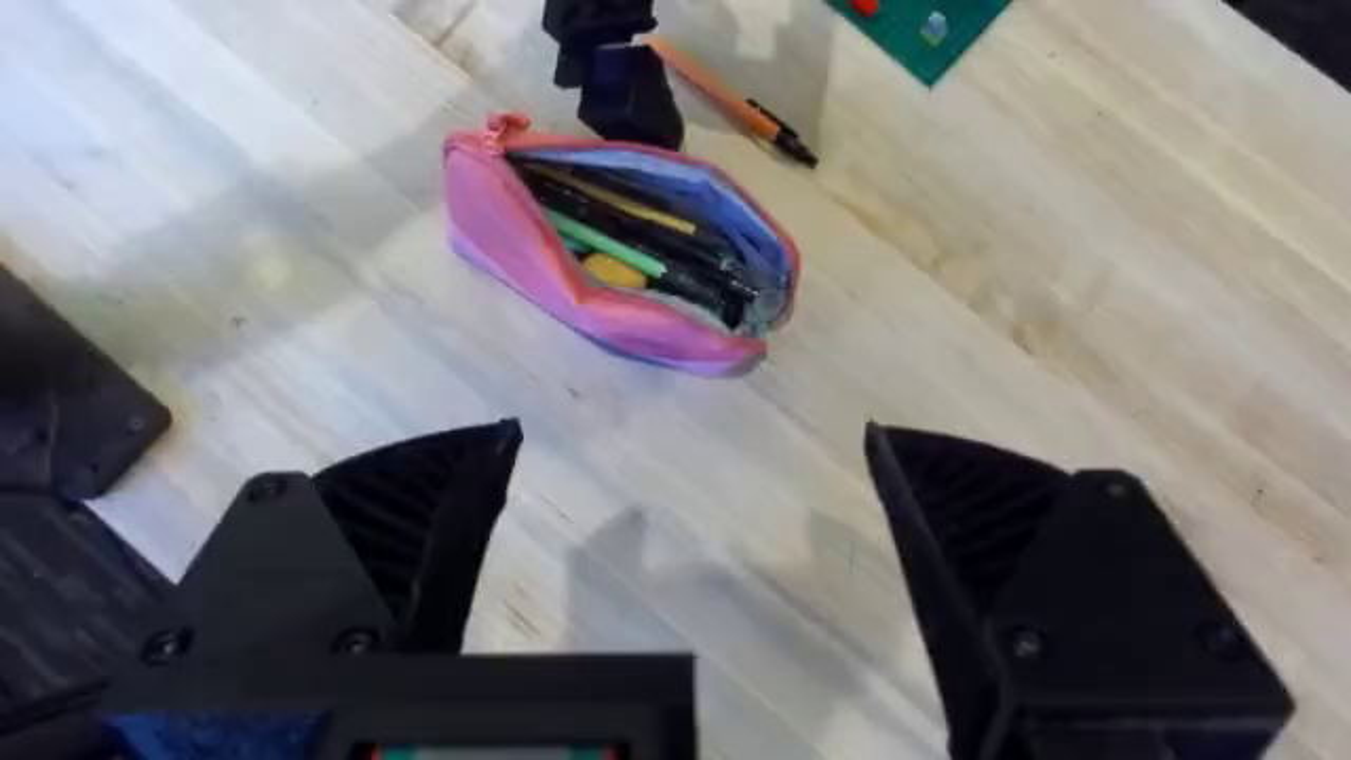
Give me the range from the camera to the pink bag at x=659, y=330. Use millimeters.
about 423 millimeters
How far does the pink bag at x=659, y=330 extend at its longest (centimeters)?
about 21.4 centimeters
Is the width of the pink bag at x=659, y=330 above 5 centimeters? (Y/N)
Y
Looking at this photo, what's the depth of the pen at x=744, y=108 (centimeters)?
about 52.5 centimeters
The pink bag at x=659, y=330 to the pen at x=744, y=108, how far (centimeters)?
about 19.4 centimeters
